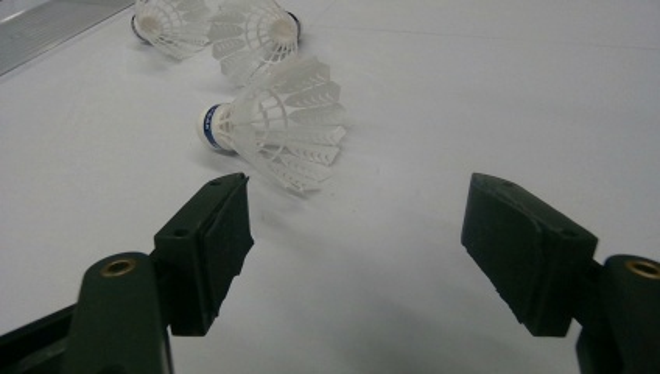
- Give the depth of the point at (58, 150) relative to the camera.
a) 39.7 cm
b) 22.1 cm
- b)
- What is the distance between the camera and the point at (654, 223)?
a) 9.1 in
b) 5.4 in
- b)
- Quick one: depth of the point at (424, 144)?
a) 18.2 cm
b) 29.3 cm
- a)
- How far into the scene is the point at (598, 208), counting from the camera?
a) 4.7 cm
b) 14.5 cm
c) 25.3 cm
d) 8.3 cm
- b)
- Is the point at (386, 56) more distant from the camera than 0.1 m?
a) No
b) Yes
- b)
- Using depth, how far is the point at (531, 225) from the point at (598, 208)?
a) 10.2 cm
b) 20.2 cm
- a)
